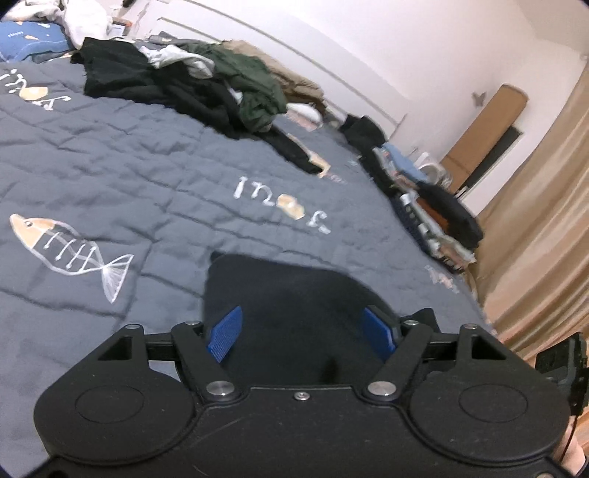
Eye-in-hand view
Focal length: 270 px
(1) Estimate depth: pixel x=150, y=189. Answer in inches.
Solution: 11.5 inches
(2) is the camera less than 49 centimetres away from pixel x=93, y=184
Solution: Yes
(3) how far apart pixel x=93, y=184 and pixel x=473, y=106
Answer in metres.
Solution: 2.380 metres
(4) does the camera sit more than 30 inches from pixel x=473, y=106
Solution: Yes
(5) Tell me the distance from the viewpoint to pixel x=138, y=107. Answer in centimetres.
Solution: 41.2 centimetres
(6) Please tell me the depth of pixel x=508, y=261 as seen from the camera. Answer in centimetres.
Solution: 122.7 centimetres
